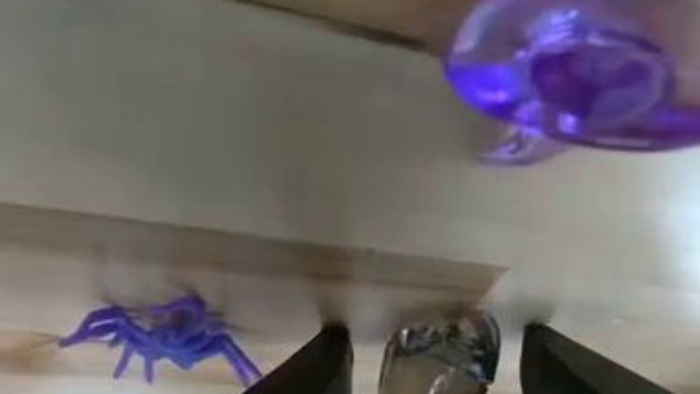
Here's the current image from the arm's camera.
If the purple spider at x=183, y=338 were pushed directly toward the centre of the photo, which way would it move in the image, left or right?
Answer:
Right
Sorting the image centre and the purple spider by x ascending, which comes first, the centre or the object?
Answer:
The object
